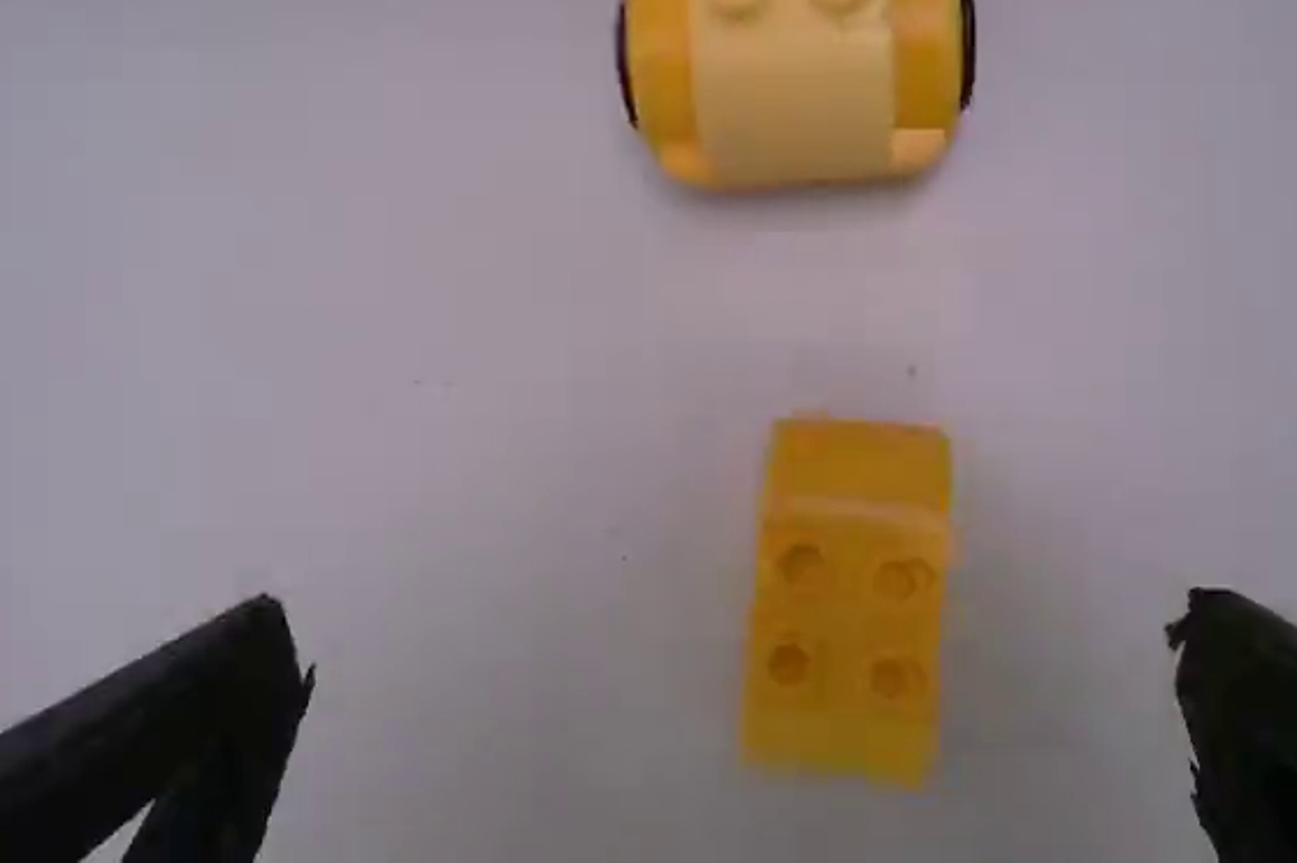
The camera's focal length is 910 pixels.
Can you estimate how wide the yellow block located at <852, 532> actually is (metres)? 0.030 metres.
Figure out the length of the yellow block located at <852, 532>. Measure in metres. 0.057 metres.
